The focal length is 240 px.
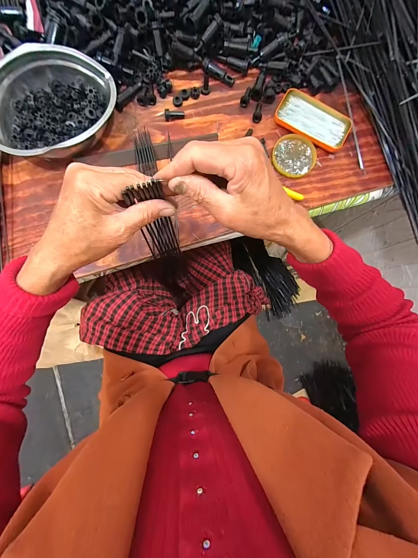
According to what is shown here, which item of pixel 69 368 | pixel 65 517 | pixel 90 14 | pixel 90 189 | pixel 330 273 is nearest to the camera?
pixel 65 517

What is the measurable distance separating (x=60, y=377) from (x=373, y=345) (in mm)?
1283

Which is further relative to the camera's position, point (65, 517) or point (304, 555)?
point (65, 517)

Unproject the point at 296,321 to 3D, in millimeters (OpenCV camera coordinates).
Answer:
(442, 216, 1189)

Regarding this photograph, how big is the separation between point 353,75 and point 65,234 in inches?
24.58

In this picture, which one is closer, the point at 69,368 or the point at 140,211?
the point at 140,211

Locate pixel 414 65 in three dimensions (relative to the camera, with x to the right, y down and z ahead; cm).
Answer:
(37.3, -38.7, 42.7)

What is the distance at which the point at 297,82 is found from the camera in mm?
477

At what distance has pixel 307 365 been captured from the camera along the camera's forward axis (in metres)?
1.15

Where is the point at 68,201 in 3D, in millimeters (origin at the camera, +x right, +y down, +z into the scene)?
(-119, -66, 200)

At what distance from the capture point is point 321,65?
492 mm

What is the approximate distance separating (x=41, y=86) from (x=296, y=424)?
0.65 metres

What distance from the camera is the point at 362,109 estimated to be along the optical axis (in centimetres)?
49.4

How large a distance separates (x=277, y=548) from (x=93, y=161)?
20.97 inches

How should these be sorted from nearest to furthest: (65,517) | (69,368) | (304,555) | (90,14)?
(304,555) < (65,517) < (90,14) < (69,368)

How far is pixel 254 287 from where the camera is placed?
2.394ft

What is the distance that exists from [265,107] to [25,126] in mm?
450

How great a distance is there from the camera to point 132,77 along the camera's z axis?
0.46 m

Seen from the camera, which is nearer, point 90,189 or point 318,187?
point 90,189

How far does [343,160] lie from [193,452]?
0.55m

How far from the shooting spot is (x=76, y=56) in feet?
1.34

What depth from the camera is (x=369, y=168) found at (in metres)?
0.48

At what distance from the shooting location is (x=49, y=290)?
0.23 metres
